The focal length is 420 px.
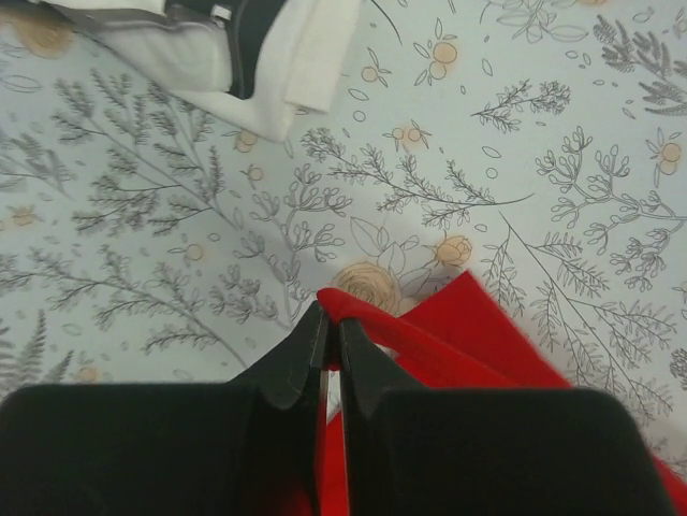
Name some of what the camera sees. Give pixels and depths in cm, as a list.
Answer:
- table (516,129): 22.9 cm
- folded white shirt (268,53): 19.0 cm
- red shirt (473,321): 23.2 cm

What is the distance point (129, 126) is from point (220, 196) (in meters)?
0.061

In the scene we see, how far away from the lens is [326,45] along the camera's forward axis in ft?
0.673

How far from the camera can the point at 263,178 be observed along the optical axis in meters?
0.229

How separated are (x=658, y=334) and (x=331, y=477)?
206mm

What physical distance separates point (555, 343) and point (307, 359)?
0.200 m

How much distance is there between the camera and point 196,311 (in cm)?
23.4

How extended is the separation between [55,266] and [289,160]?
0.142 metres

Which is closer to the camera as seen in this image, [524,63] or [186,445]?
[186,445]

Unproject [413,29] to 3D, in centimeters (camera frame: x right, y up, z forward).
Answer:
(4.2, 12.4, 22.4)

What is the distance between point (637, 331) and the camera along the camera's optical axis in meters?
0.241

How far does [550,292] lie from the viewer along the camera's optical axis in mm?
238

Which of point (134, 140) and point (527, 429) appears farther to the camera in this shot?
point (134, 140)

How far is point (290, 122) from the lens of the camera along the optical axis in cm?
21.9

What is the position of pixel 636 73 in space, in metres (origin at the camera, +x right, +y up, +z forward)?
(0.165, 0.103, 0.228)

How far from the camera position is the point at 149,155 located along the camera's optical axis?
0.743ft

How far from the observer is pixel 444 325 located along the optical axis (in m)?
0.231

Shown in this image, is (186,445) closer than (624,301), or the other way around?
(186,445)
